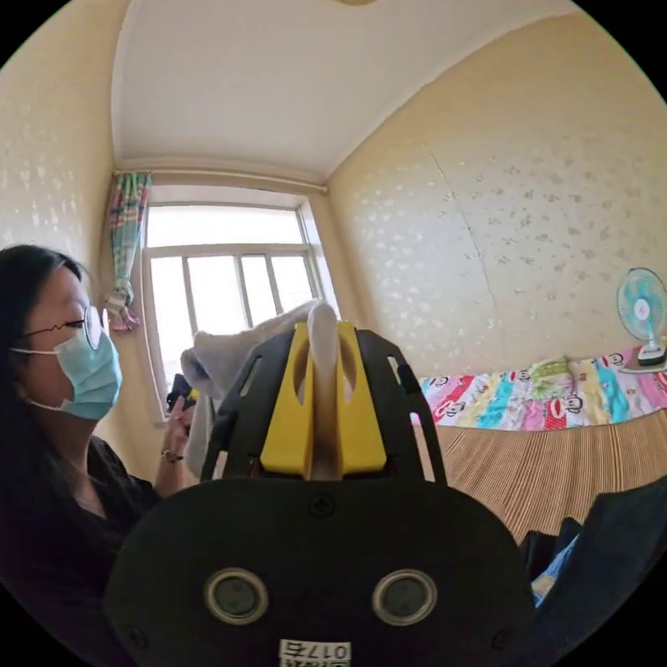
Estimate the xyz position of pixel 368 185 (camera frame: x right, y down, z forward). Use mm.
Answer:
(433, -1739, 2379)

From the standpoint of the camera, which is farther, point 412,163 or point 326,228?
point 326,228

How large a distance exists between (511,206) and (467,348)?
133.7 cm

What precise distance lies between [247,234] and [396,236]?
1766mm

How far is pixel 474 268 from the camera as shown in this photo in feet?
5.884

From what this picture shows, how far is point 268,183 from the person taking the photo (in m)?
2.435

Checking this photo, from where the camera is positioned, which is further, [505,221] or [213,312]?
[213,312]

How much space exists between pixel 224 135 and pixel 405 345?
10.085ft

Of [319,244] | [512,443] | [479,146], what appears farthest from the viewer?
[319,244]

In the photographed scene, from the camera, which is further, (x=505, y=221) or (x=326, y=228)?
(x=326, y=228)

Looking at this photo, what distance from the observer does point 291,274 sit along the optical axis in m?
2.847

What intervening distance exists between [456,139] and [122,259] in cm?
322.2

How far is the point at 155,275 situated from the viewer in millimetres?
1855

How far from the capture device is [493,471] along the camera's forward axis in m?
0.804

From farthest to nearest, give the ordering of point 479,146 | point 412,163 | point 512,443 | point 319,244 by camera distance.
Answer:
point 319,244, point 412,163, point 479,146, point 512,443

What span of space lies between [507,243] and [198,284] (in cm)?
294.5

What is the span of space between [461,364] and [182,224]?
3.358 meters

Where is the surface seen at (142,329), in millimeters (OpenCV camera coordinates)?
(-1739, -30, 1668)

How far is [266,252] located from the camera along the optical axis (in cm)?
264.1

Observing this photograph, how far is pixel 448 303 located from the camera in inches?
81.77

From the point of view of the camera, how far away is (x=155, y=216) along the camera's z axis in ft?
6.243

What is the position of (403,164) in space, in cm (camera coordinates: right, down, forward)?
(75.4, -176.6, 197.6)

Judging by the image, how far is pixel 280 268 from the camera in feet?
9.055
